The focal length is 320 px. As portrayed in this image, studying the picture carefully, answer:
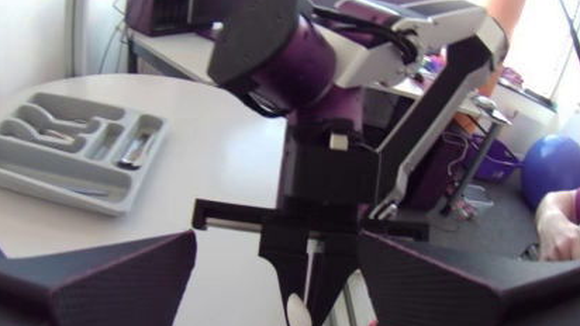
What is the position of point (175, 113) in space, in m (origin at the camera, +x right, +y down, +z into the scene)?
(-0.276, -0.120, 0.729)

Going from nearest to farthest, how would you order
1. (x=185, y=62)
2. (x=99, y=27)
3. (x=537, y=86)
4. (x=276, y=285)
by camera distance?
(x=276, y=285), (x=185, y=62), (x=99, y=27), (x=537, y=86)

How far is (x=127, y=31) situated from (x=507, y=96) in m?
3.12

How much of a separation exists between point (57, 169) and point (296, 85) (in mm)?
497

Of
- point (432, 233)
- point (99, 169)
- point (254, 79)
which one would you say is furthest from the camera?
point (432, 233)

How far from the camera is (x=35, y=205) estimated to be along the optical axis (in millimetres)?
394

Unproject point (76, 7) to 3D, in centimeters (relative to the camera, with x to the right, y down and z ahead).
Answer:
(-59.0, -43.4, 66.6)

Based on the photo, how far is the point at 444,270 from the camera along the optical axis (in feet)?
0.20

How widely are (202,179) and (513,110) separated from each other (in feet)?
10.51

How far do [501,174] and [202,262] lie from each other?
282.8cm

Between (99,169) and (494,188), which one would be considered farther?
(494,188)

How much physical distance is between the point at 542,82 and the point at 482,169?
151.7 cm

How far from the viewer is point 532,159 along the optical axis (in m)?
2.24

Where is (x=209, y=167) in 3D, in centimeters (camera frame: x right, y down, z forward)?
(-15.4, 1.0, 59.4)

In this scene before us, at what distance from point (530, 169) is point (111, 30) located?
3.24 m

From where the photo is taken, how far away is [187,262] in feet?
0.32

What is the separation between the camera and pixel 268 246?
0.627 feet

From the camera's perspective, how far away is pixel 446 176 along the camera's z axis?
1669 millimetres

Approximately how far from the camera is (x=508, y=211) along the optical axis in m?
2.12

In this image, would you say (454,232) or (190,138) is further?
(454,232)

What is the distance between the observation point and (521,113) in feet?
8.59

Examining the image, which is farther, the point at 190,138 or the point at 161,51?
the point at 161,51

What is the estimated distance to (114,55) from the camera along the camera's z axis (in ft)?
4.36
